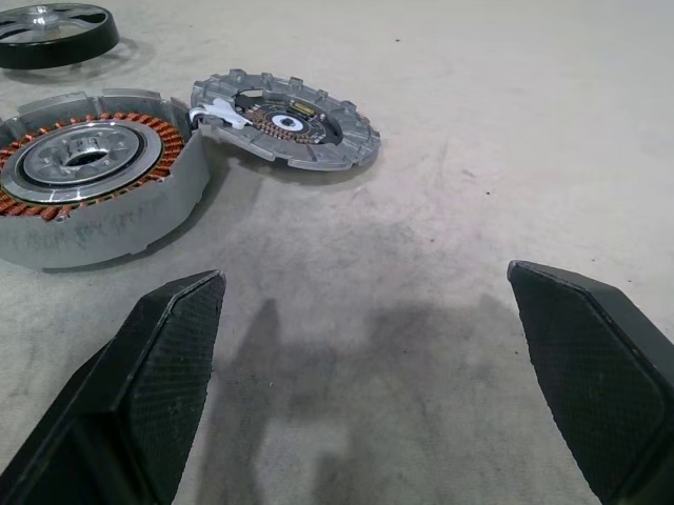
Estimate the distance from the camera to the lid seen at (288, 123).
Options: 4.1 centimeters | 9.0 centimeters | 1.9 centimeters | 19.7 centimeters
19.7 centimeters

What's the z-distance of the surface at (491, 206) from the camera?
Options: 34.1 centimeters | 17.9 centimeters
17.9 centimeters

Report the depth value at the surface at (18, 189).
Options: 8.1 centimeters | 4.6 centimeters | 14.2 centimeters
14.2 centimeters

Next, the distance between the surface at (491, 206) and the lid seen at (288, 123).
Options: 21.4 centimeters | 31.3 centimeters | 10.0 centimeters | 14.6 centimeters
10.0 centimeters

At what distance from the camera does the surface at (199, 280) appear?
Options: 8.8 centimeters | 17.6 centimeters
8.8 centimeters

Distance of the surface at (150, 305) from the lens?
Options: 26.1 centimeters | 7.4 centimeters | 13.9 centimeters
7.4 centimeters

